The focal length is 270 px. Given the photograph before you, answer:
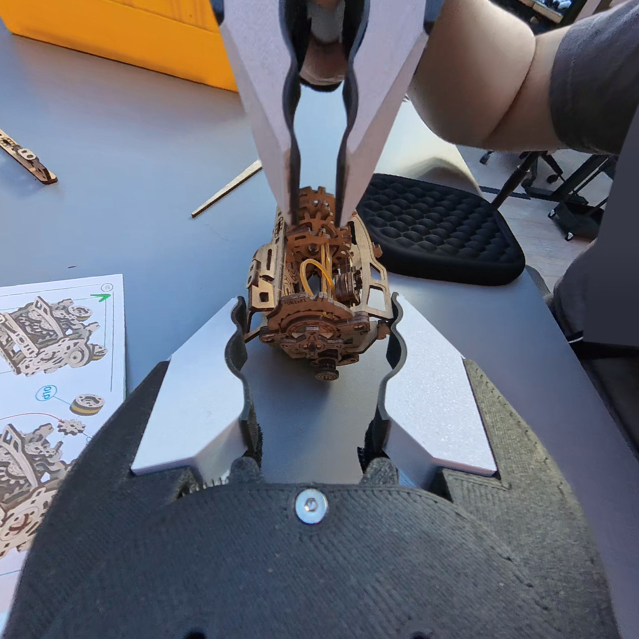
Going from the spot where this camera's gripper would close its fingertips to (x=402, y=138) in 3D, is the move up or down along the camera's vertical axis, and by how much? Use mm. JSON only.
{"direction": "up", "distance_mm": 239}

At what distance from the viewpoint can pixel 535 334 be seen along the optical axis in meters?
0.24

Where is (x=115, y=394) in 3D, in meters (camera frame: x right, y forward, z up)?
(-0.105, 0.138, -0.039)

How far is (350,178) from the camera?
0.322 ft

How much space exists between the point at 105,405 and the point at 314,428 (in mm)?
108

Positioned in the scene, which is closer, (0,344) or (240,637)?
(240,637)

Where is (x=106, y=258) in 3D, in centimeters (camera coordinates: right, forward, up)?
(-14.3, 18.0, 4.1)

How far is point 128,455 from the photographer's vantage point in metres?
0.06

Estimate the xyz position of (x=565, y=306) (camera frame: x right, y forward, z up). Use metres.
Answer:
(0.244, 0.265, 0.013)

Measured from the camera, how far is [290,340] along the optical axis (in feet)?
0.41

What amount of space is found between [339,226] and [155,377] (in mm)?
84

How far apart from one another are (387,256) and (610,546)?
0.23 meters

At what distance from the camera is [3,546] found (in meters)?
0.10

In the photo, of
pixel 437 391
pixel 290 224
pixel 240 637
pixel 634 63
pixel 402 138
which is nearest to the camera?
pixel 240 637

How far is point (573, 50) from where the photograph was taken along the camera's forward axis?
24.5cm

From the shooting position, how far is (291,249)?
142 millimetres

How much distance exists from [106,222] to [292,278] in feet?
0.51

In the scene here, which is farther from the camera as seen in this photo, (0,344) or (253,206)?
(253,206)

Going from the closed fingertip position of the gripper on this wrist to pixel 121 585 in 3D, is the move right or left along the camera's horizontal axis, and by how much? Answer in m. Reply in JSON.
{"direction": "left", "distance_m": 0.030}

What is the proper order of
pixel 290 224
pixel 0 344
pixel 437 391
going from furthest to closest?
pixel 0 344
pixel 290 224
pixel 437 391

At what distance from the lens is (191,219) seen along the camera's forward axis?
0.702 feet

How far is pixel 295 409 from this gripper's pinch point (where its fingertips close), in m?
0.07

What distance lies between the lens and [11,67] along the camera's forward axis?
25.9 cm

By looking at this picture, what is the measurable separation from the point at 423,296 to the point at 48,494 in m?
0.25

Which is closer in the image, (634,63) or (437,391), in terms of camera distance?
(437,391)

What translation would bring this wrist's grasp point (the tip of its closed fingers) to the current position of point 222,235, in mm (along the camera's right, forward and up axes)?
(-76, 60, 52)

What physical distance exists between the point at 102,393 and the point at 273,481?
0.10 meters
